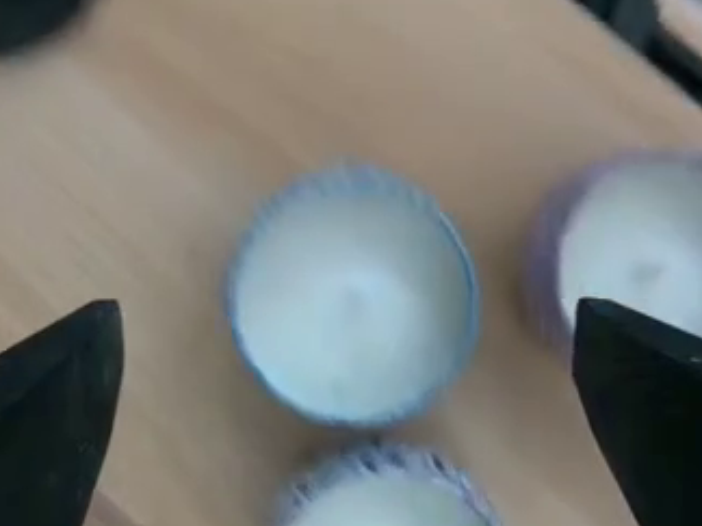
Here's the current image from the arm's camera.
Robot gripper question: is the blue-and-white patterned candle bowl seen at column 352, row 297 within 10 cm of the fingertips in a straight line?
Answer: yes
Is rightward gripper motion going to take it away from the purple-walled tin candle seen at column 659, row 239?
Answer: no
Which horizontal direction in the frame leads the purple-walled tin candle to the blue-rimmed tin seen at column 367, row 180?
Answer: left
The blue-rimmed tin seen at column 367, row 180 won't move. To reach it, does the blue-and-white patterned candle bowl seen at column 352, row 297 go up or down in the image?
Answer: up
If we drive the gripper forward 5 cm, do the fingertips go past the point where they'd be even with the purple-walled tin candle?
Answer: no
